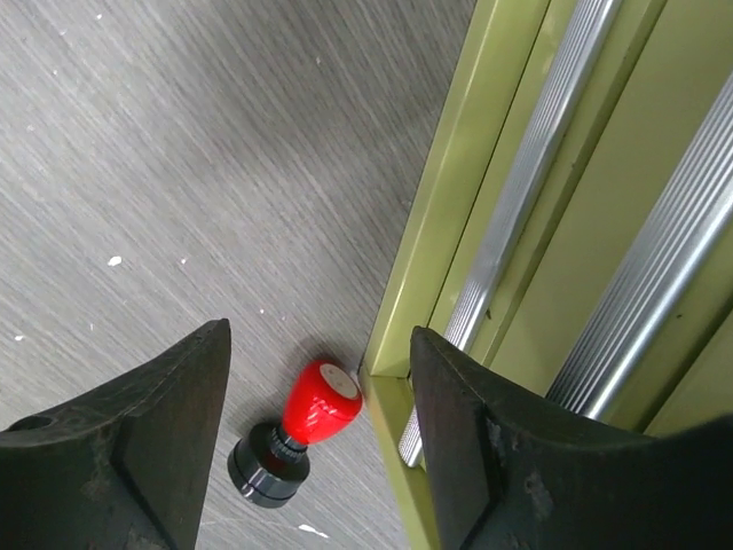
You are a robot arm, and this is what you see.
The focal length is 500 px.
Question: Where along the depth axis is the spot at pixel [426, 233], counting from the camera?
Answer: About 21.8 centimeters

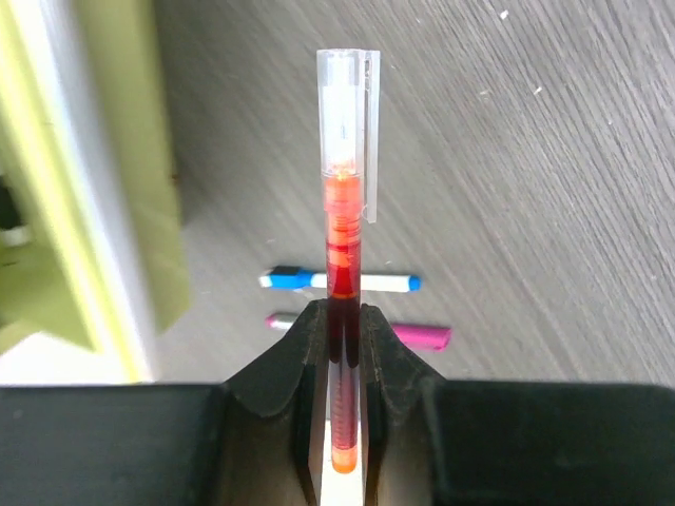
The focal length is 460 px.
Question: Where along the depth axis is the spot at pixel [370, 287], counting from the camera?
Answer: About 29.0 centimeters

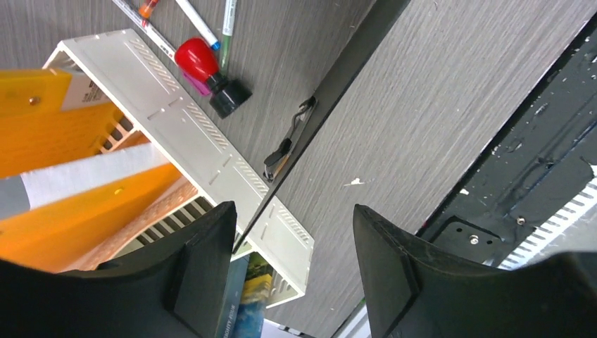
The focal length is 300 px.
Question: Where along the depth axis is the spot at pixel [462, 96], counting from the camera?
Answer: About 29.0 centimeters

